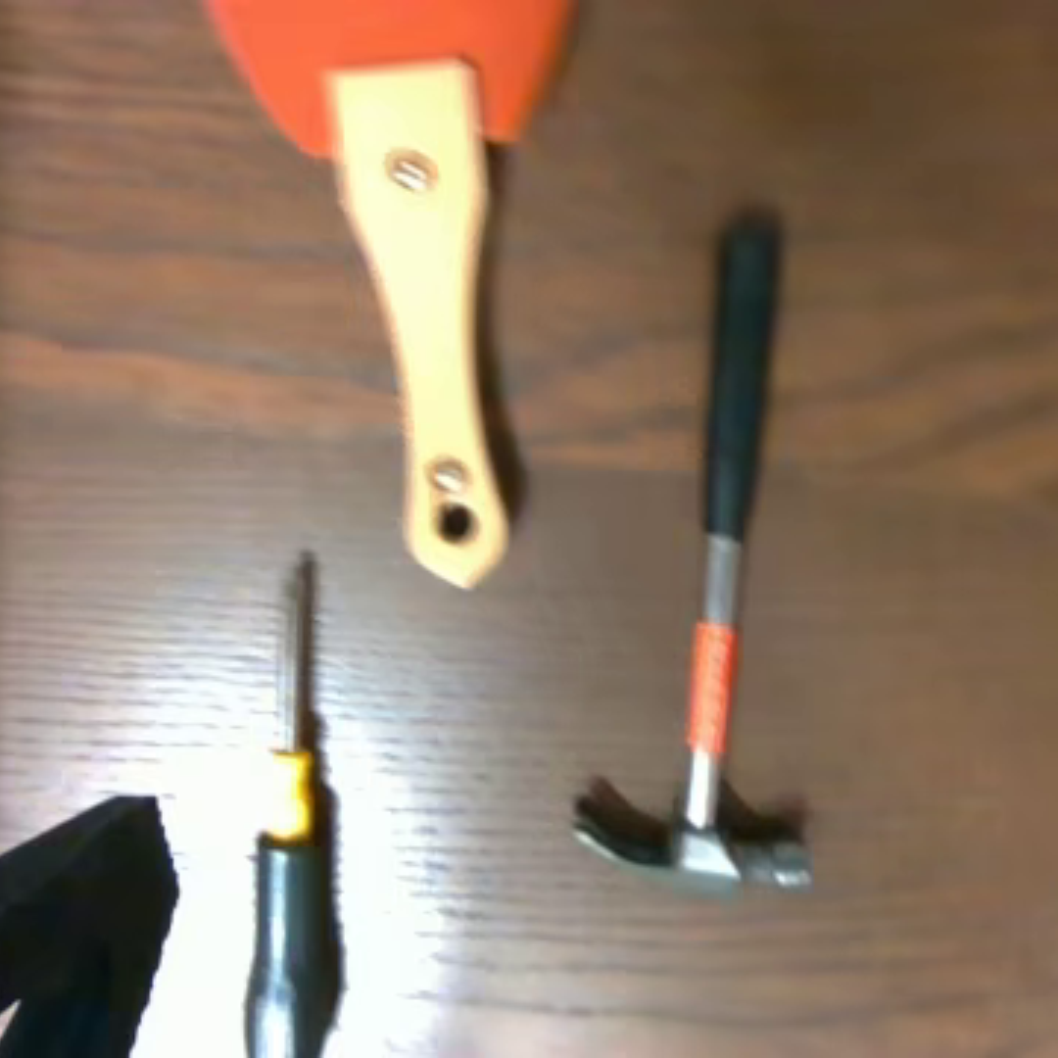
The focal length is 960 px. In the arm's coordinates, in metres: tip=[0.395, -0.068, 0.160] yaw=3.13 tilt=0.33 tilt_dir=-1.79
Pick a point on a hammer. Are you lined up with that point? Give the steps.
Hammer: at (712, 677)
Where the gripper would land: (576, 588)
Error right in the picture ≈ 0.037 m
Error up in the picture ≈ -0.024 m
Picture right, in the arm's axes = (cos(yaw), sin(yaw)) = (cos(3.13), sin(3.13)) = (-1.000, 0.012)
Picture up, in the arm's axes = (-sin(yaw), cos(yaw)) = (-0.012, -1.000)
Move = error right × picture right + error up × picture up = 0.037 × (-1.000, 0.012) + (-0.024) × (-0.012, -1.000) = (-0.037, 0.024) m
Goal = tip + move = (0.395, -0.068) + (-0.037, 0.024) = (0.358, -0.044) m
Distance to move = √((-0.037)² + 0.024²) = 0.044 m
Lined up (within 0.02 m)? 0.044 ≥ 0.02, so no
